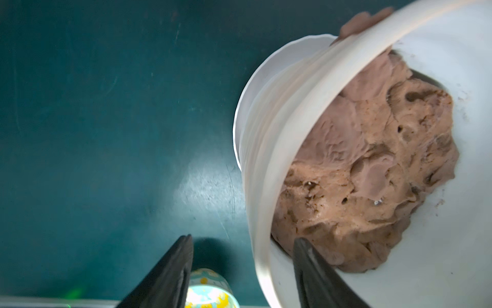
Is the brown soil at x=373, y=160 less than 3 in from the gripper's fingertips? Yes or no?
no
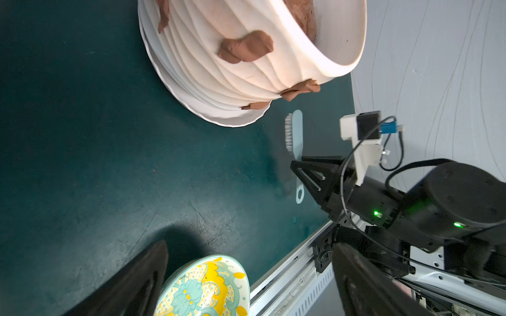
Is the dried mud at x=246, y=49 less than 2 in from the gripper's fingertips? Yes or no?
no
